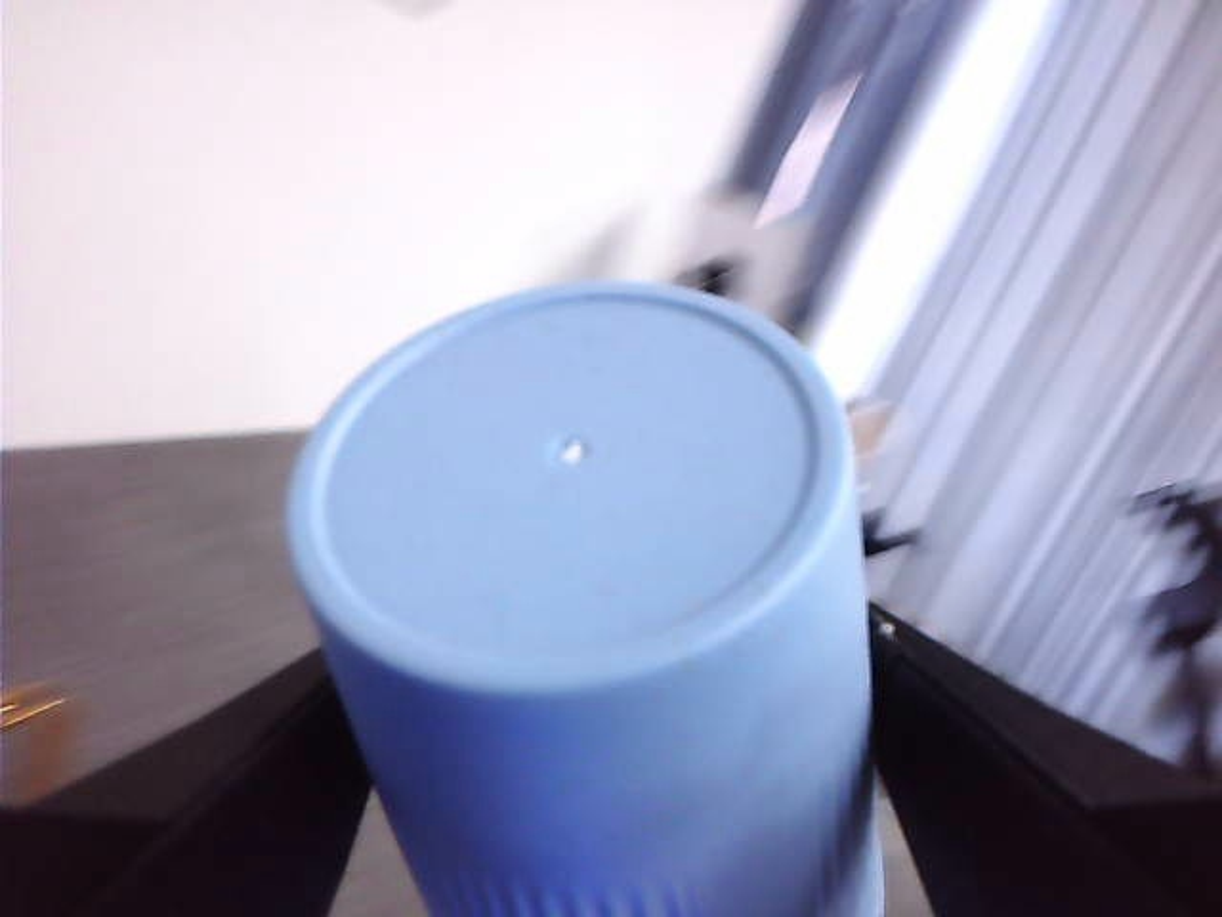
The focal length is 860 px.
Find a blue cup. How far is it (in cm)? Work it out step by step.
Position in the image: (583, 572)
Edge pixels: (315, 620), (866, 593)
Size in pixels = sqrt((866 - 315)^2 + (620 - 593)^2) = 552 px
Real size ≈ 5.4 cm
Depth = focal length * real size / size in pixels = 860 * 5.4 / 552 = 8.4 cm
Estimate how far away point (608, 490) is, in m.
0.082
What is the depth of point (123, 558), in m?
0.660
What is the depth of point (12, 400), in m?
0.672
